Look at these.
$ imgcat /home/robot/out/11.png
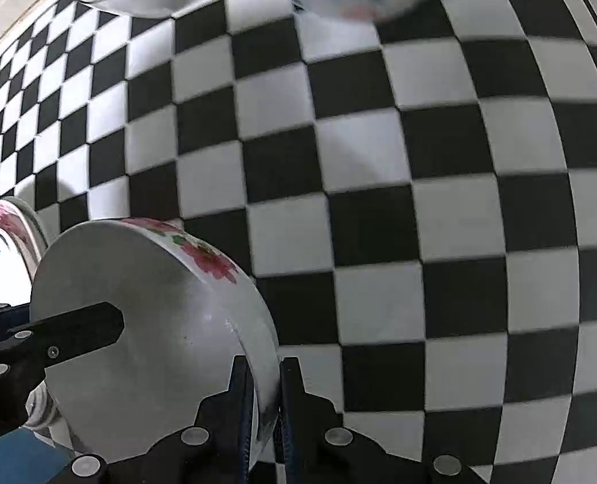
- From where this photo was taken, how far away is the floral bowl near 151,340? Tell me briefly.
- 0.149 m.
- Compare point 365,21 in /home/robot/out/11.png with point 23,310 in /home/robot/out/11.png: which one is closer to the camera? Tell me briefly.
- It's point 23,310 in /home/robot/out/11.png.
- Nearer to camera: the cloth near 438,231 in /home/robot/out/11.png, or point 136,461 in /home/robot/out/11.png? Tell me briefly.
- Point 136,461 in /home/robot/out/11.png is the nearer one.
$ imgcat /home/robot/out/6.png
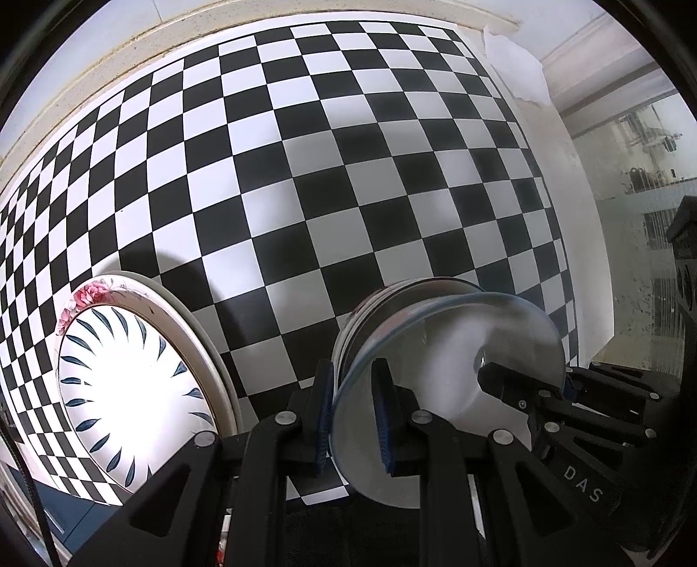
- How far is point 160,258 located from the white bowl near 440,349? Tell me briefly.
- That's roughly 0.225 m.
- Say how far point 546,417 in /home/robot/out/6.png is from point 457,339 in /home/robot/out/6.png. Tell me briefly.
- ~0.079 m
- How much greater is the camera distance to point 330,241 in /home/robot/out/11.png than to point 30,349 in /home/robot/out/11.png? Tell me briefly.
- It's 0.085 m farther away.
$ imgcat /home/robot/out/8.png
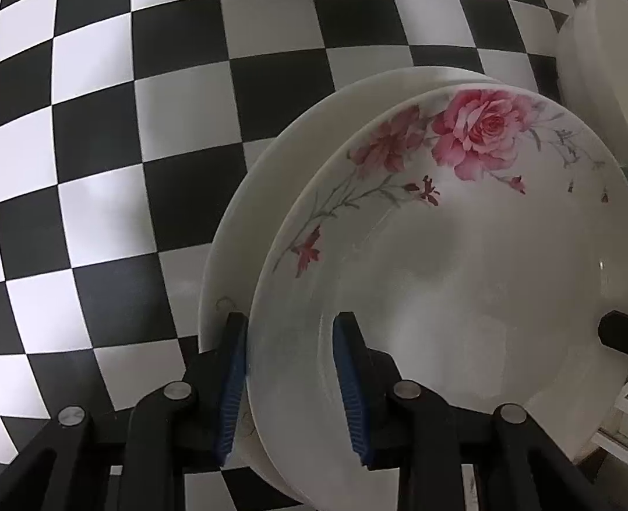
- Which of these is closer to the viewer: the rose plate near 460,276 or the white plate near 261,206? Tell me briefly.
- That would be the white plate.
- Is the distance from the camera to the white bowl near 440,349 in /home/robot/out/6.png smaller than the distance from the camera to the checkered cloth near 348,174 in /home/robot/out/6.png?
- Yep
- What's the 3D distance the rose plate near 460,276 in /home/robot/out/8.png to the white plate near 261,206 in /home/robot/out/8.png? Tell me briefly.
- Roughly 0.100 m in a straight line.
